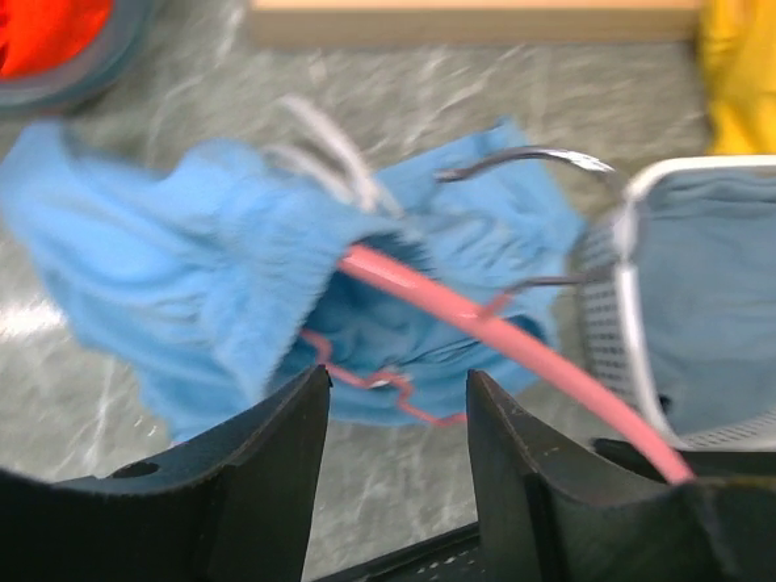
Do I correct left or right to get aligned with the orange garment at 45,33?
left
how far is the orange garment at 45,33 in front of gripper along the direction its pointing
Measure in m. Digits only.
0.207
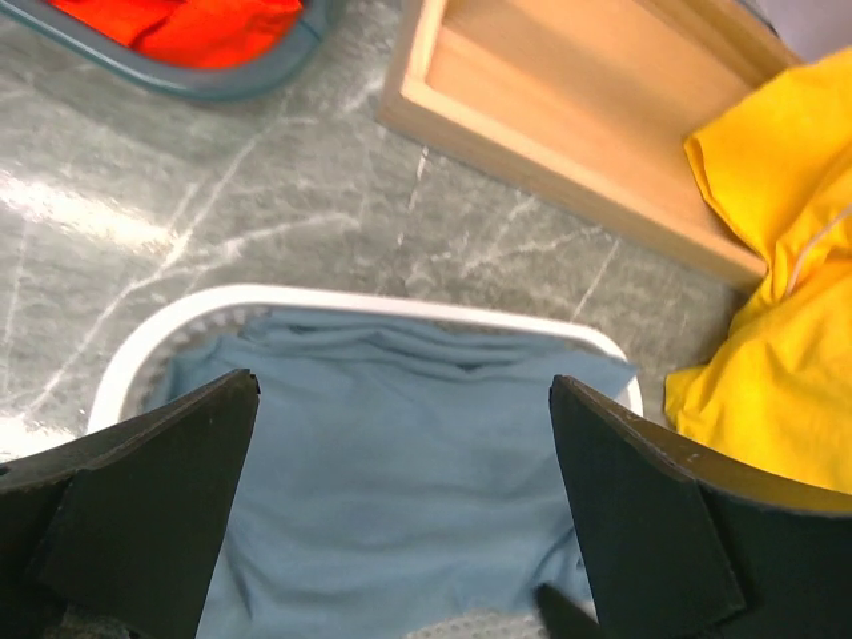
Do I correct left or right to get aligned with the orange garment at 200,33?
left
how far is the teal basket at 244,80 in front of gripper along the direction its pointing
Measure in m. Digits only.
0.185
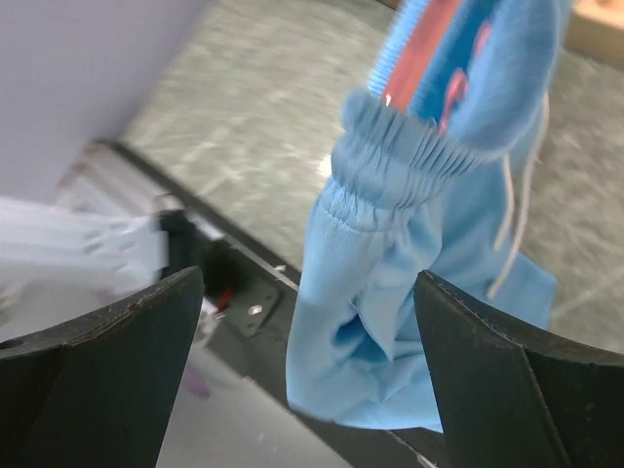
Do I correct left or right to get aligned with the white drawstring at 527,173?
right
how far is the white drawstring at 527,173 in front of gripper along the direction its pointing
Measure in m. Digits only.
0.221
